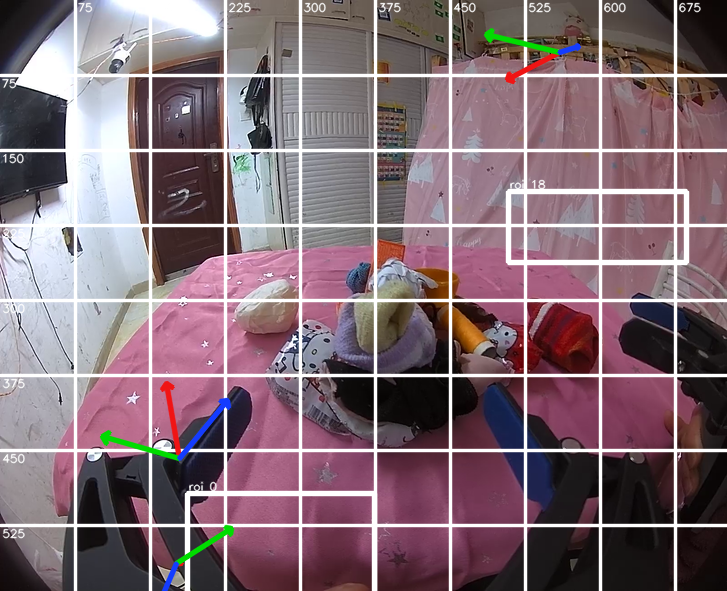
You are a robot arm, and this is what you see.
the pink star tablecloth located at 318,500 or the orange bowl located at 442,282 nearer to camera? the pink star tablecloth
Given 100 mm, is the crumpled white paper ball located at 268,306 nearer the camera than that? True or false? false
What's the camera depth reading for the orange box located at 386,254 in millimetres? 217 mm
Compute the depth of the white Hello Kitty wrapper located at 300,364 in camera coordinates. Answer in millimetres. 161 mm
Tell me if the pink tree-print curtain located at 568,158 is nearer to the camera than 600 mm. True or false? false
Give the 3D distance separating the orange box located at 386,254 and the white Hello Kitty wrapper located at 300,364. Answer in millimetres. 110 mm
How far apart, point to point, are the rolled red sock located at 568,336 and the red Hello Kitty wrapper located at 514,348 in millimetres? 51 mm
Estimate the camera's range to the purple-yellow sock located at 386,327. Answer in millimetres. 122 mm
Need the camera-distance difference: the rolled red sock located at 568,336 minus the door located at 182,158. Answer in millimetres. -1594 mm
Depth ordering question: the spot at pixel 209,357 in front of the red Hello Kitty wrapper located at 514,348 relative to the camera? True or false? false
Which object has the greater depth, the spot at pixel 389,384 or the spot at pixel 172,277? the spot at pixel 172,277
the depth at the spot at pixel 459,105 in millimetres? 1204 mm
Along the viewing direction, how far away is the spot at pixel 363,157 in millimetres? 1943 mm
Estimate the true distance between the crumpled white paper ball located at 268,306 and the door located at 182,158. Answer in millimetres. 2519 mm
